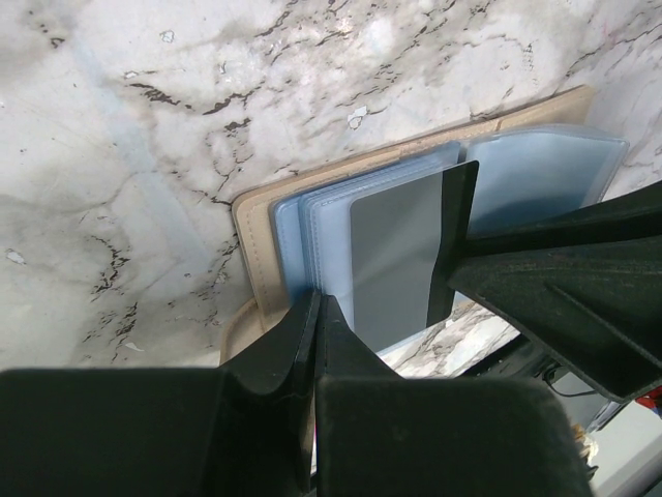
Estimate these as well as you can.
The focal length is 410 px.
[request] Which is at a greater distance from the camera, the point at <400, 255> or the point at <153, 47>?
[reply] the point at <400, 255>
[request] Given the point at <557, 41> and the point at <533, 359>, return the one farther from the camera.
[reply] the point at <533, 359>
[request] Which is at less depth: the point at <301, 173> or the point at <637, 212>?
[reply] the point at <301, 173>
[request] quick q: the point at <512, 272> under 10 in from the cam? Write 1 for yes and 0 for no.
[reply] 1
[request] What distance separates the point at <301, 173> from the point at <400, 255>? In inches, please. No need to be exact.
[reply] 2 in
